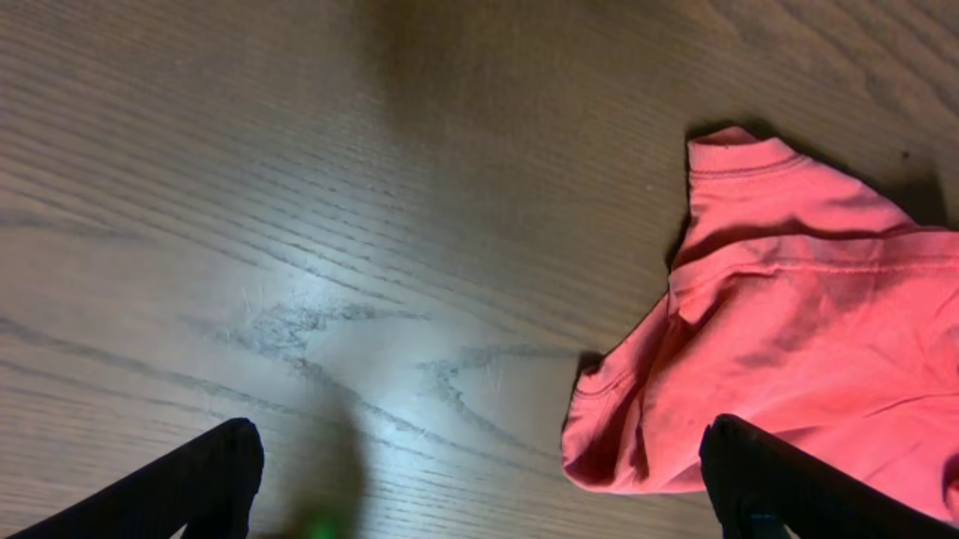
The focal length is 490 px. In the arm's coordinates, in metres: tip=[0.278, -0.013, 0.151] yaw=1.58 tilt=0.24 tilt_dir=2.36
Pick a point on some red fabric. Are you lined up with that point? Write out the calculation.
Red fabric: at (797, 336)
Where the gripper would land: (426, 246)
Gap right in the image: about 0.184 m
Gap up in the image: about -0.040 m
Image right, in the arm's axes = (cos(yaw), sin(yaw)) = (cos(1.58), sin(1.58)) = (-0.009, 1.000)
Image up, in the arm's axes = (-sin(yaw), cos(yaw)) = (-1.000, -0.009)
Move = gap right * image right + gap up * image up = 0.184 * (-0.009, 1.000) + (-0.040) * (-1.000, -0.009) = (0.038, 0.184) m
New position = tip + move = (0.278, -0.013) + (0.038, 0.184) = (0.316, 0.171) m
Length of the move = sqrt(0.038^2 + 0.184^2) = 0.188 m
Lined up (within 0.02 m)? 0.188 >= 0.02, so no
